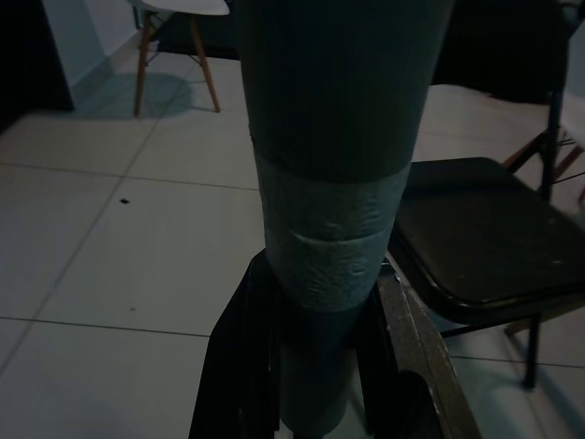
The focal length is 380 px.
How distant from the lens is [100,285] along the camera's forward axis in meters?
0.918

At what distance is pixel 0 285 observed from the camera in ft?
2.904

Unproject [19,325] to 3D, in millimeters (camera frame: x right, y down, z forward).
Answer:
(-595, 231, 832)

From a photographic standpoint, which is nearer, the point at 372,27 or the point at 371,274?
the point at 372,27

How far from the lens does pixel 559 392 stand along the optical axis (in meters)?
0.849

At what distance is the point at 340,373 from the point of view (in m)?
0.086

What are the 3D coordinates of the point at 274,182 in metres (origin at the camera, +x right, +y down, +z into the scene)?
(-0.003, -0.006, 0.058)

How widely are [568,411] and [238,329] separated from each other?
1047 mm

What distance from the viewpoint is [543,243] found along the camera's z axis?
0.709 meters

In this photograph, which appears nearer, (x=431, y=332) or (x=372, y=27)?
(x=372, y=27)

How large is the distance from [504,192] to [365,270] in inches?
33.43

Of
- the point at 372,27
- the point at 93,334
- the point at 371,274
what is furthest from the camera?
the point at 93,334

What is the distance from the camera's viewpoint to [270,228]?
0.216ft

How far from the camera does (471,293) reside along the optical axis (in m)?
0.555

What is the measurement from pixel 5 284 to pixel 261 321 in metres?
1.065

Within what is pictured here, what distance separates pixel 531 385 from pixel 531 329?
5.63 inches

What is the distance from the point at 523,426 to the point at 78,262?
108.2 centimetres

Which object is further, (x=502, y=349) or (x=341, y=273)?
(x=502, y=349)

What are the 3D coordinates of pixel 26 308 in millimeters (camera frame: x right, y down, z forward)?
(-598, 200, 859)

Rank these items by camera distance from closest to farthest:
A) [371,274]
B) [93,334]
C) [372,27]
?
1. [372,27]
2. [371,274]
3. [93,334]

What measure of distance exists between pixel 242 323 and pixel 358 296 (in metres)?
0.022

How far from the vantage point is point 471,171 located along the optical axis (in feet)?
2.721

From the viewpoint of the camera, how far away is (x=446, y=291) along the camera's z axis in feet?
1.801
